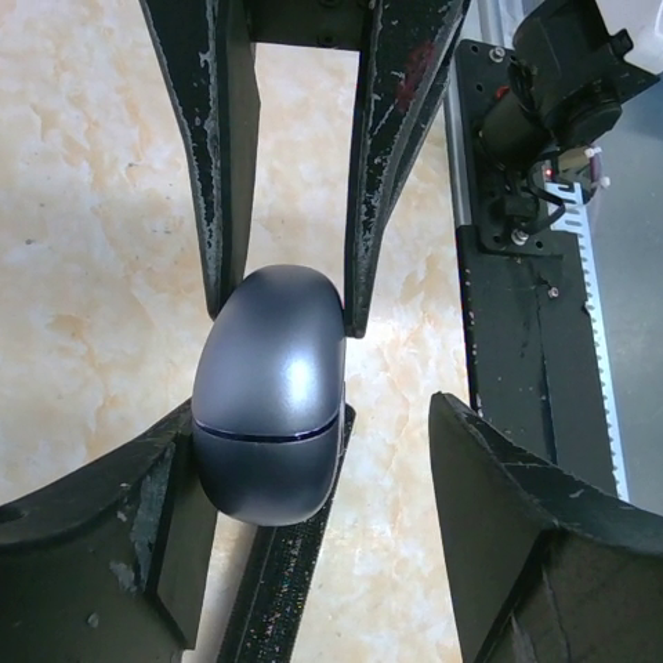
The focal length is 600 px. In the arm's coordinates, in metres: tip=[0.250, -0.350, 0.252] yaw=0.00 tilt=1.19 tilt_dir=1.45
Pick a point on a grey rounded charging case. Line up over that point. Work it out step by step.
Grey rounded charging case: at (268, 386)
Going straight down, the gripper lands at: (212, 474)
Gap right in the picture ≈ -0.023 m, ignoring height (the point only appears right of the landing spot because of the viewpoint)
Gap up in the picture ≈ -0.004 m
Picture right, in the arm's axes = (cos(yaw), sin(yaw)) = (cos(0.00), sin(0.00)) = (1.000, 0.000)
Picture up, in the arm's axes = (-sin(yaw), cos(yaw)) = (0.000, 1.000)
Move = gap right × picture right + gap up × picture up = -0.023 × (1.000, 0.000) + (-0.004) × (0.000, 1.000) = (-0.023, -0.004) m
Goal = tip + move = (0.250, -0.350) + (-0.023, -0.004) = (0.227, -0.354) m
Distance to move = √((-0.023)² + (-0.004)²) = 0.023 m
Already lined up (within 0.02 m)? 0.023 ≥ 0.02, so no
